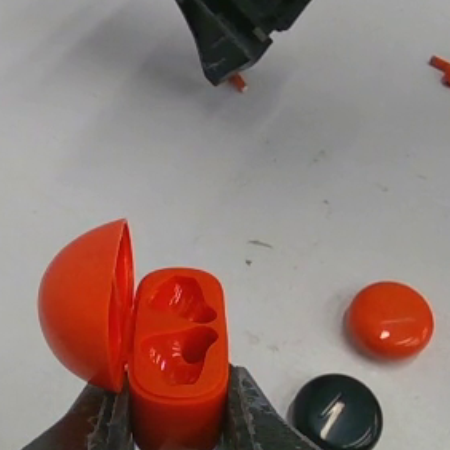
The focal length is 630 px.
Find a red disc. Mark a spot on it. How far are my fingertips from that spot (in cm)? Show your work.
Where the fingertips would meet: at (181, 380), depth ≈ 14.9 cm
Red disc: at (391, 323), depth ≈ 35.8 cm
Forward = object depth - fingertip depth = 35.8 - 14.9 = 20.9 cm
Right of the fingertips ≈ 12.0 cm
Down from the fingertips ≈ -0.7 cm
Distance = √(forward² + right² + down²) = √(20.9² + 12.0² + (-0.7)²) = 24.1 cm
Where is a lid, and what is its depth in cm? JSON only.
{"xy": [86, 291], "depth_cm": 12.0}
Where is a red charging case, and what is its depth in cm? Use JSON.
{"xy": [160, 334], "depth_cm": 13.2}
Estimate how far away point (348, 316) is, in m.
0.37
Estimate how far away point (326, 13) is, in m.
0.51
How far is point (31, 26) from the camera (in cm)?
50.1
